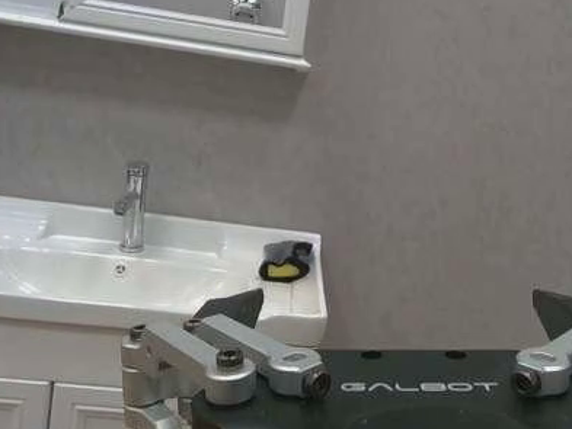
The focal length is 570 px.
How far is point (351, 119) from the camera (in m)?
1.292
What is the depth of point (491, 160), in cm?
134.0
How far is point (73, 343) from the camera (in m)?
0.829
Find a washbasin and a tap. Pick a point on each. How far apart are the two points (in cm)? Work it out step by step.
Washbasin: pixel (31, 261), depth: about 110.4 cm
Tap: pixel (131, 205), depth: about 116.6 cm
Difference in the image plane: about 20.3 cm
Depth difference = 116.6 - 110.4 = 6.2 cm
Total distance = sqrt(difference in the image plane^2 + depth difference^2) = sqrt(20.3^2 + 6.2^2) = 21.2 cm
